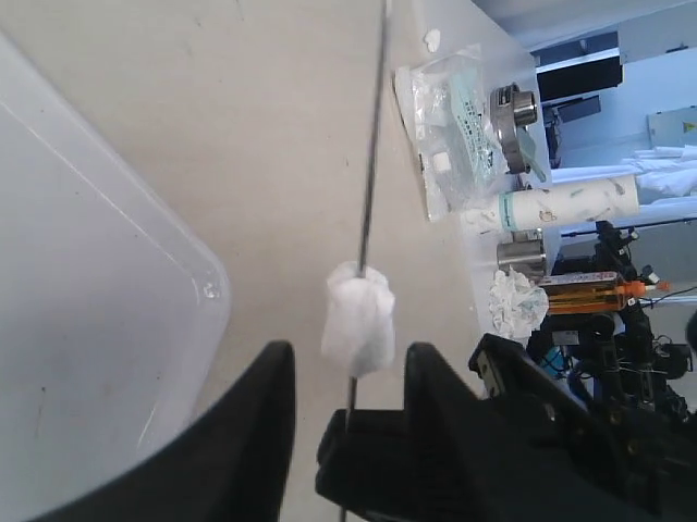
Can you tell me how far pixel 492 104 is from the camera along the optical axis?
1.184 m

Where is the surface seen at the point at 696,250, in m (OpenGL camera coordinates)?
(2.896, -0.119, -4.487)

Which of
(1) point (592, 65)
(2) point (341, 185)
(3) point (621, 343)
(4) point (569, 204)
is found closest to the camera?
(2) point (341, 185)

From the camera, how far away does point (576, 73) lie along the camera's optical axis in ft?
17.603

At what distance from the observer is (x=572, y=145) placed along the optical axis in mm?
5781

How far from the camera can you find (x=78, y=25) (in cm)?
27.2

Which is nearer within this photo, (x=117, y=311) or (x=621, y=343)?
(x=117, y=311)

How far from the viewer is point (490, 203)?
88.1 centimetres

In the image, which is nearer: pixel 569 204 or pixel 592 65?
pixel 569 204

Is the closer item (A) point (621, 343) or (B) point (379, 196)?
(B) point (379, 196)

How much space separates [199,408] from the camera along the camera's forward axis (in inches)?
11.79

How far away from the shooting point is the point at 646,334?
139.7 centimetres

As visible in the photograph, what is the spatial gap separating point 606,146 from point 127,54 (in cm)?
605.8

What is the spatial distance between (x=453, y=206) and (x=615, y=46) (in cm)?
508.1

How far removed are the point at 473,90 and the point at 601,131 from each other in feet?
17.787

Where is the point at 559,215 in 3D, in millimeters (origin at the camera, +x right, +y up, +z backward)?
(335, 32, -849)

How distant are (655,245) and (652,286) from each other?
3.839m

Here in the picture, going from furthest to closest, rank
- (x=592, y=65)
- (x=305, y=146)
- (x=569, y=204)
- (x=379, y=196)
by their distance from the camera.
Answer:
(x=592, y=65)
(x=569, y=204)
(x=379, y=196)
(x=305, y=146)

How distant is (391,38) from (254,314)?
473 mm

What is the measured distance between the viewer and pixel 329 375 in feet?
1.423

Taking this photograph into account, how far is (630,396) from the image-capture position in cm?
146.0

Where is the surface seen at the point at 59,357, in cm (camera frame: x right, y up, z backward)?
(-12.3, -5.2, -23.1)

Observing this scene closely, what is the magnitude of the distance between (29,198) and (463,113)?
24.48 inches
